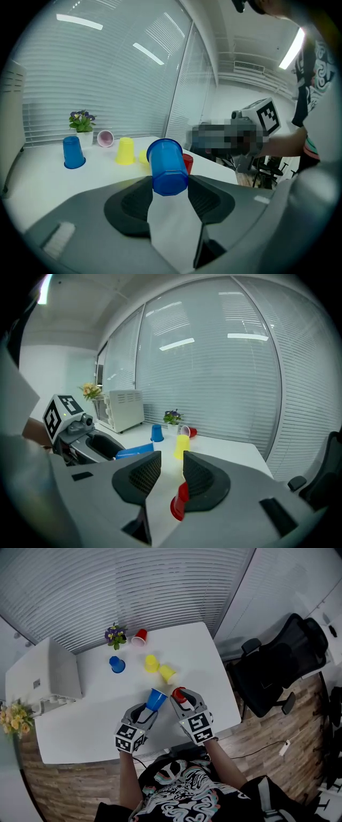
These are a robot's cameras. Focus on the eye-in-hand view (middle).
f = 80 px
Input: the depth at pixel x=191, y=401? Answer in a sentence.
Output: The distance between the lens and pixel x=191, y=401 is 49.6 centimetres.
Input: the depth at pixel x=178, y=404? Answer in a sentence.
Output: The distance between the lens and pixel x=178, y=404 is 54.6 centimetres.
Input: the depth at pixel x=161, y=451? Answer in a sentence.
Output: The distance between the lens and pixel x=161, y=451 is 32.5 centimetres.
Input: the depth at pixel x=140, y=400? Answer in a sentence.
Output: The distance between the lens and pixel x=140, y=400 is 57.6 centimetres.
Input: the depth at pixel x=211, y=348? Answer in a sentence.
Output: The distance between the lens and pixel x=211, y=348 is 38.9 centimetres.
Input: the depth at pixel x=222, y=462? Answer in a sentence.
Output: The distance between the lens and pixel x=222, y=462 is 6.7 centimetres.
